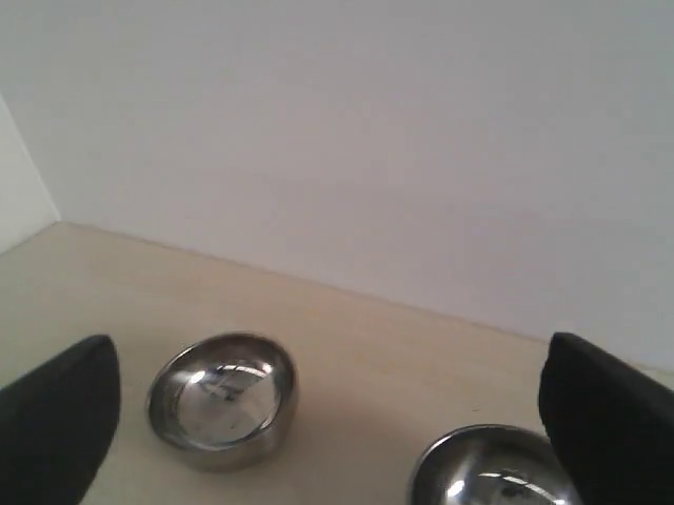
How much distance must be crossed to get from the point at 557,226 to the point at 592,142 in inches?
3.55

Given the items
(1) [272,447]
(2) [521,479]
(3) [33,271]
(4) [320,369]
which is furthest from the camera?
(3) [33,271]

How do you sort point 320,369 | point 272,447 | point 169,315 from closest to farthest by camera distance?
point 272,447 → point 320,369 → point 169,315

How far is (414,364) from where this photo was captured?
22.05 inches

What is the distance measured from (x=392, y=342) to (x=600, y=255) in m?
0.235

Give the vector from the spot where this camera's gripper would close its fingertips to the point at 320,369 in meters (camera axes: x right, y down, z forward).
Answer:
(-0.016, 0.120, 0.447)

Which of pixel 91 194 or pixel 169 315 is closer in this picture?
pixel 169 315

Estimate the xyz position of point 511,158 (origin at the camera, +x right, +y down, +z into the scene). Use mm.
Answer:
(159, -66, 471)

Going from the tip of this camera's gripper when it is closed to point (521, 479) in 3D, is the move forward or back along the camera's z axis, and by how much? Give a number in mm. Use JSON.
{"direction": "forward", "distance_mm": 277}

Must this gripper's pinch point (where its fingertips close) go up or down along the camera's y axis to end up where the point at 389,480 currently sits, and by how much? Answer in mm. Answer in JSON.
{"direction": "down", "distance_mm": 181}

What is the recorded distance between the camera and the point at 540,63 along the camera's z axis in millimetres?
411

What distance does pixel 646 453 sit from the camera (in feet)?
0.282

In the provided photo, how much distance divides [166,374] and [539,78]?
0.434 metres

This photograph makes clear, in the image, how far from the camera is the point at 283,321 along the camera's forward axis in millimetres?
645

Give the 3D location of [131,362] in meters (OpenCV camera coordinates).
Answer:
(-0.238, 0.153, 0.608)

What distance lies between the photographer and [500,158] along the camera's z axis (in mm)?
476

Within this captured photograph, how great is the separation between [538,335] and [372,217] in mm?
223

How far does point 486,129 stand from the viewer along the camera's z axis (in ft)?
1.529

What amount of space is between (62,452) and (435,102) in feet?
1.417

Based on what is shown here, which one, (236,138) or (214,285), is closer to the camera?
(236,138)

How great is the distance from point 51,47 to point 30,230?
0.359 meters

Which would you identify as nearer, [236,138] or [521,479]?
[521,479]

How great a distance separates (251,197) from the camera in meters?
0.663

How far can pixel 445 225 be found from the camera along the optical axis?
1.798ft

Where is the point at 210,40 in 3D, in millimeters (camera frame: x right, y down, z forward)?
(-131, -200, 547)

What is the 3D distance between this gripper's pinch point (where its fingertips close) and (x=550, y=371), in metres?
0.049

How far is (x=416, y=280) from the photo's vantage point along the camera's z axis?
61.5cm
